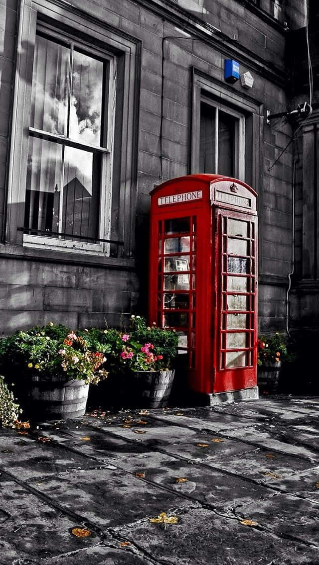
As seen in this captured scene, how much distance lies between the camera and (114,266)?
6.98 metres

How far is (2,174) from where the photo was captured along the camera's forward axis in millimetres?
5949

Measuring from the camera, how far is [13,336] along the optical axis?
547cm

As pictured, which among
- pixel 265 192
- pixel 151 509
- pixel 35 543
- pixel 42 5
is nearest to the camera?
pixel 35 543

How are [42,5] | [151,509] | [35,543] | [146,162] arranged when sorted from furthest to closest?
[146,162], [42,5], [151,509], [35,543]

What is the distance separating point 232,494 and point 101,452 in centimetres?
126

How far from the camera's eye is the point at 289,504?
127 inches

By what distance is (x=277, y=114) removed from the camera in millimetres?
9719

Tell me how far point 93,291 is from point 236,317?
1973 mm

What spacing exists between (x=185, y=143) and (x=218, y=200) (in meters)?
1.97

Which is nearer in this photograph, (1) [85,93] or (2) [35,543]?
(2) [35,543]

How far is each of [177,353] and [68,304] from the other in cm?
155

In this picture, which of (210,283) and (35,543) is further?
(210,283)

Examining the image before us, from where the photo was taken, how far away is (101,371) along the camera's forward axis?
5.63 m

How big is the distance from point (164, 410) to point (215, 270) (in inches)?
73.3

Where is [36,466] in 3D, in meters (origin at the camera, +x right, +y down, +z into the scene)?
(-0.91, 1.36, 3.74)

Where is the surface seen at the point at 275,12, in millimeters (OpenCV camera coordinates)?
(2321, -5426, 10156)

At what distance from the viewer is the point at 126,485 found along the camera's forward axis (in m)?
3.43

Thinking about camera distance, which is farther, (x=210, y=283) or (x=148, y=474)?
(x=210, y=283)

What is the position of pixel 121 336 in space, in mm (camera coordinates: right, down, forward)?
(-460, 667, 6195)

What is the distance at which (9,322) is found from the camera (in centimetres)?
591

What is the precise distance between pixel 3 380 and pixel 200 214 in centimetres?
316

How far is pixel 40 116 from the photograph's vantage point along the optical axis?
6602 millimetres
